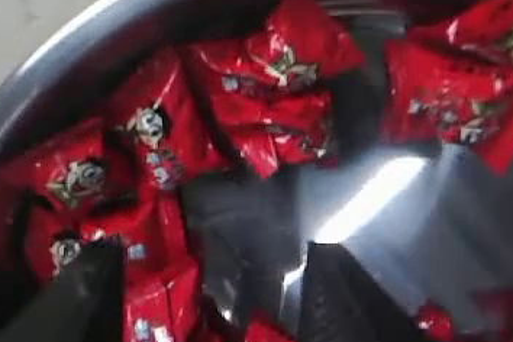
Checking alignment with the bowl at pixel <464, 229>: does the arm go left or right?
Answer: Right
Forward gap along the gripper's axis between gripper tips and the bowl at pixel <464, 229>?
Answer: 0.070 meters
